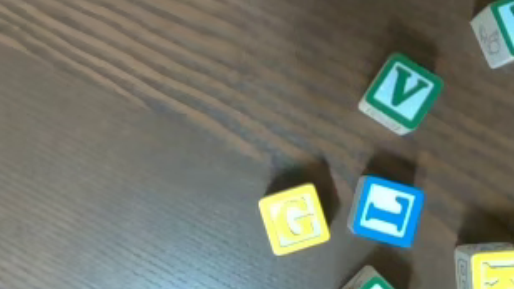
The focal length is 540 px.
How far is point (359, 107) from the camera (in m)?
0.304
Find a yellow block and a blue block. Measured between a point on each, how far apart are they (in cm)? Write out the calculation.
Yellow block: at (291, 207), depth ≈ 27.6 cm
Blue block: at (386, 207), depth ≈ 27.1 cm
Gap across the image ≈ 4.7 cm
Depth gap = 27.6 - 27.1 = 0.5 cm
Total distance = sqrt(gap across the image^2 + depth gap^2) = sqrt(4.7^2 + 0.5^2) = 4.7 cm
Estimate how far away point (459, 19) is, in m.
0.303
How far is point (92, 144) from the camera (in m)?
0.318
